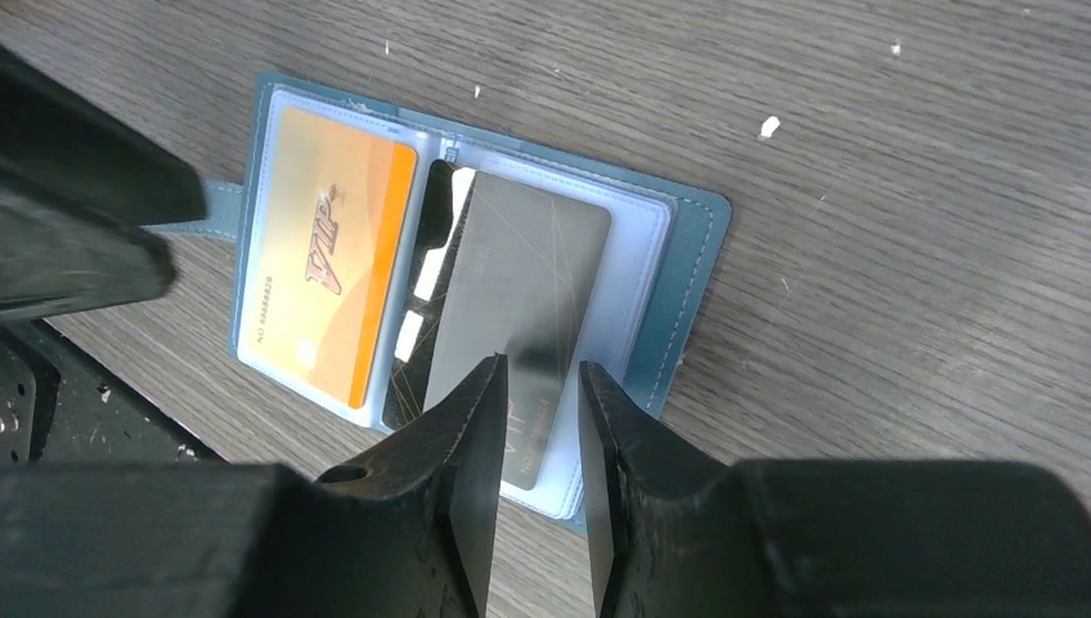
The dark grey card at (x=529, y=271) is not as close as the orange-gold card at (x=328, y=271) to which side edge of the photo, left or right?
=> left
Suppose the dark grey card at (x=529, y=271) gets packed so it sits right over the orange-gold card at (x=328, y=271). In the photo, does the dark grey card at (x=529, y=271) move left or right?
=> left
